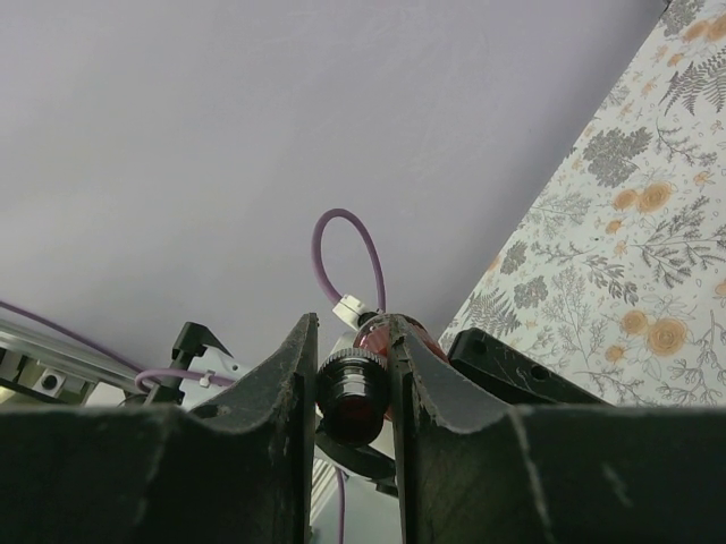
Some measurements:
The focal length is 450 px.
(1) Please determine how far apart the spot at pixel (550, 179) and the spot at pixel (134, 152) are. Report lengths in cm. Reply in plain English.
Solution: Approximately 66.6 centimeters.
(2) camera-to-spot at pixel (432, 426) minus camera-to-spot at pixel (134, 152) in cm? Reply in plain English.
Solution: I'd say -62.1 centimeters.
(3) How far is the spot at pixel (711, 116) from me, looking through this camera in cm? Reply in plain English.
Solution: 49.9 centimeters or so.
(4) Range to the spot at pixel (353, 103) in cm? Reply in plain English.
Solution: 70.6 centimeters.
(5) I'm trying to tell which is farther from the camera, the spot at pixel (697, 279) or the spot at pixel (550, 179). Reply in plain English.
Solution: Probably the spot at pixel (550, 179).
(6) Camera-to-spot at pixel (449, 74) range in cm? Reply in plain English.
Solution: Roughly 70.9 centimeters from the viewpoint.
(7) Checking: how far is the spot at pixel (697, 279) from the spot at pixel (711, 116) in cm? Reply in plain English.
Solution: Around 20.8 centimeters.
